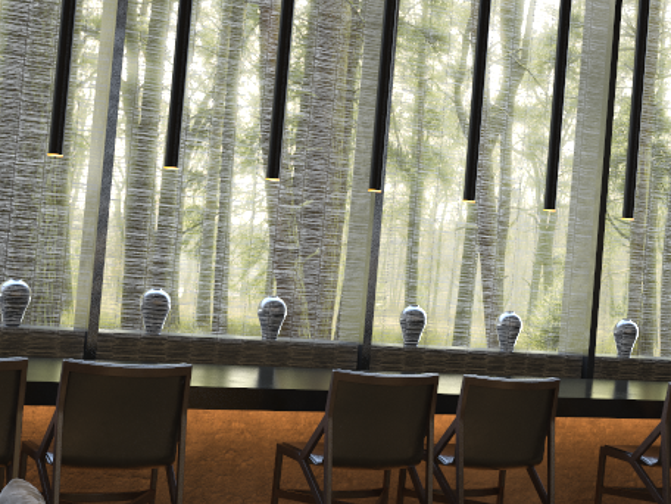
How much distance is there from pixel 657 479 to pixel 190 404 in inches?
104

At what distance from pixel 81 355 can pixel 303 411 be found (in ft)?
4.77

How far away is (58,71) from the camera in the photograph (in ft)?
17.8

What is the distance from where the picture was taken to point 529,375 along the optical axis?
774 centimetres

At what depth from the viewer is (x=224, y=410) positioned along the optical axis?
18.7 ft

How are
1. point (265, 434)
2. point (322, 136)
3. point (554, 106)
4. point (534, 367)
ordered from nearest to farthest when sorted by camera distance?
point (265, 434)
point (554, 106)
point (322, 136)
point (534, 367)

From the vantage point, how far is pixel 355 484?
5.95m

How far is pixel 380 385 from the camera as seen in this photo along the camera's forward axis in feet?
16.7

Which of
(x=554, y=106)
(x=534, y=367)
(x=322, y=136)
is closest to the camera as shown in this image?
(x=554, y=106)

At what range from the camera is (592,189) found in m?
7.89

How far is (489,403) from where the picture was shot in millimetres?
5318

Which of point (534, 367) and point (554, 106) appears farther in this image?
point (534, 367)

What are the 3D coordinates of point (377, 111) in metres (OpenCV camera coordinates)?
(0.19, -0.64, 5.98)

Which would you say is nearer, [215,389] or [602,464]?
[215,389]

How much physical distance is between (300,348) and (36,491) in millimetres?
4242

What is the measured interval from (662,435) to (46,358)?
2.79 metres

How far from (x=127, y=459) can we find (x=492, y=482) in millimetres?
2084

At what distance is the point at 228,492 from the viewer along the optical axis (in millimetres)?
5721

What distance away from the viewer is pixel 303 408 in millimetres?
5483

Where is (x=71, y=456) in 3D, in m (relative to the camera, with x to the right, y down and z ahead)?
(-0.92, 0.72, 4.74)

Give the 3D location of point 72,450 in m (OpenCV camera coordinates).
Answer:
(-0.92, 0.70, 4.74)

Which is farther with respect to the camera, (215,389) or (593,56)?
(593,56)

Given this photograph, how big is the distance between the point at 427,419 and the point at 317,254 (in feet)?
6.95
